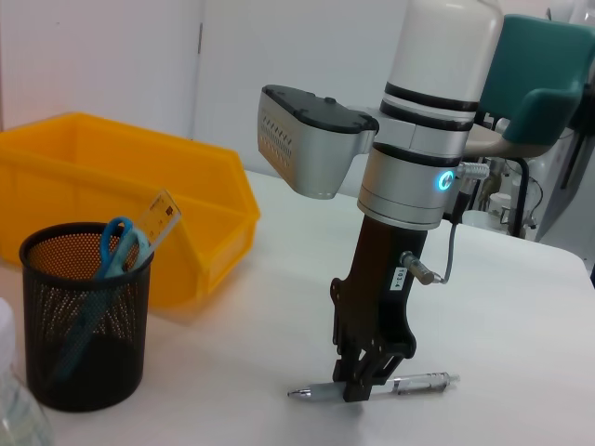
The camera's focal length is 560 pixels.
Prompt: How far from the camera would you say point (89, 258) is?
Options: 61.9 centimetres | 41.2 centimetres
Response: 41.2 centimetres

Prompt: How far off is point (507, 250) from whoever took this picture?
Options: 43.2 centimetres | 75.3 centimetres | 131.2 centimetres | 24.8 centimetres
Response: 75.3 centimetres

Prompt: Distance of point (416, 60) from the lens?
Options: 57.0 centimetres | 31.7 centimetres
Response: 31.7 centimetres

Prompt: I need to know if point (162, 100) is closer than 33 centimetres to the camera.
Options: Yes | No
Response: No

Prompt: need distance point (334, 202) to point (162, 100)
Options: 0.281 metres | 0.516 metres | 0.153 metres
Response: 0.281 metres

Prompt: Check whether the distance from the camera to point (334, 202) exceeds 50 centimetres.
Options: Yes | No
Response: Yes

